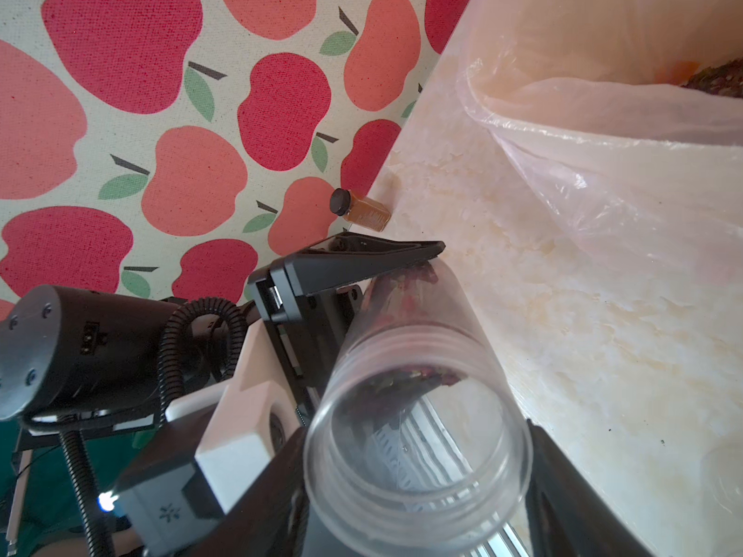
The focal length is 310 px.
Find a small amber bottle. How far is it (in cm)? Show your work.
Location: (363, 211)
Edge pixels: (330, 198), (388, 221)
Size in the image = √((388 − 330)² + (221 − 198)²) = 62 px
True size ≈ 11.4 cm
Depth = focal length × true size / size in the image = 310 × 11.4 / 62 = 57.0 cm
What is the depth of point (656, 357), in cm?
31.0
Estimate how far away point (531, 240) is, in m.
0.411
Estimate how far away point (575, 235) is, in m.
0.166
